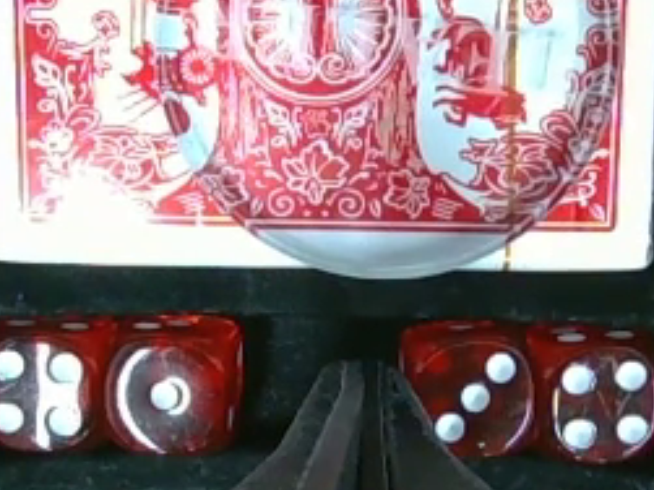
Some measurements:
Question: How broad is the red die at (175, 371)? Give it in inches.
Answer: About 0.7 in

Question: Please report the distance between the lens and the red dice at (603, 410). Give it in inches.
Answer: About 5.6 in

